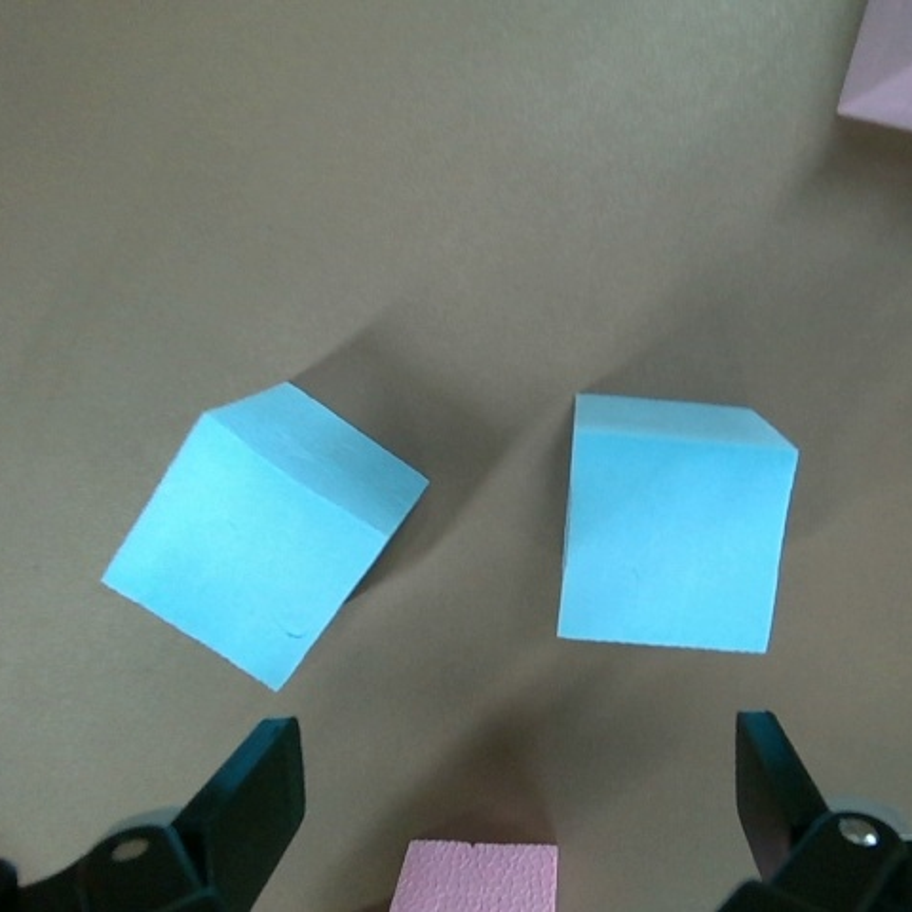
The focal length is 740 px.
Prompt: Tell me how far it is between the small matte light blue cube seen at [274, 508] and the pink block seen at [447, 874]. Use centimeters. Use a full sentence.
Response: The Euclidean distance from the small matte light blue cube seen at [274, 508] to the pink block seen at [447, 874] measures 17.4 cm.

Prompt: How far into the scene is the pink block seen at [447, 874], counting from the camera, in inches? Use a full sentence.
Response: Along the camera's viewing axis, the pink block seen at [447, 874] is 11.1 in out.

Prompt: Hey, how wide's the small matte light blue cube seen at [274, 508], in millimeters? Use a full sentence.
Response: The small matte light blue cube seen at [274, 508] has a width of 58 mm.

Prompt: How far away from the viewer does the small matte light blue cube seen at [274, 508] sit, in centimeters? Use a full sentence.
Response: The distance from the camera to the small matte light blue cube seen at [274, 508] is 19.8 cm.

